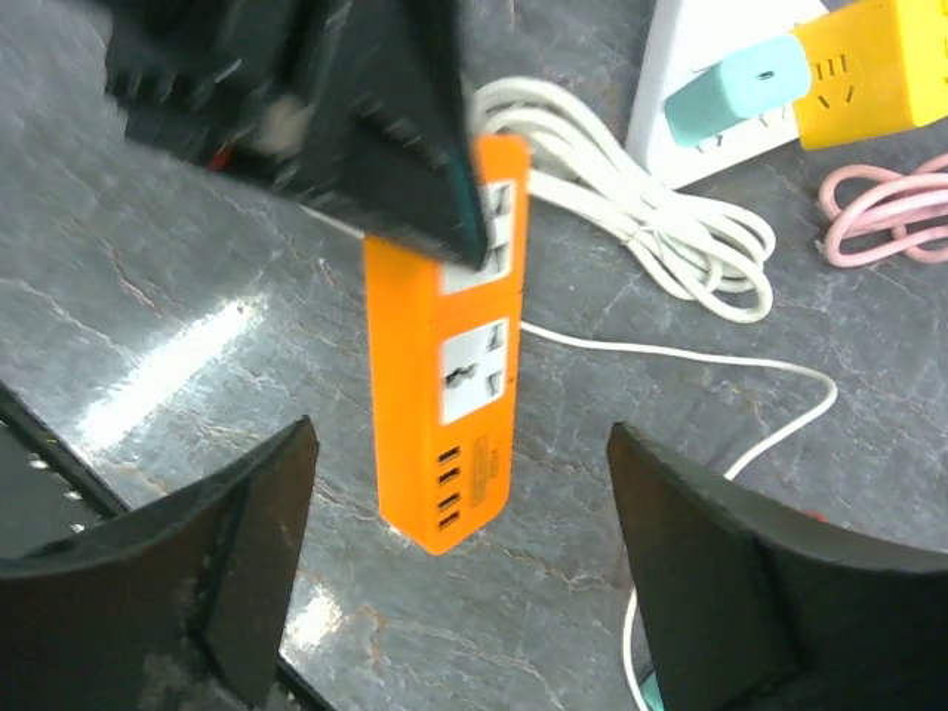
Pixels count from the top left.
1. To tap the teal plug located at x=735, y=82 on the edge nearest to the gripper, which edge should the gripper aim for, left or right as seen by the camera?
left
2. Suppose a fan blew on the teal plug located at x=735, y=82 from the side that faces away from the centre of the picture. Which way would it get pushed, right or left?
left
3. Would the white coil located at x=652, y=208 sit on the right once the photo is rotated through 180 degrees?
no
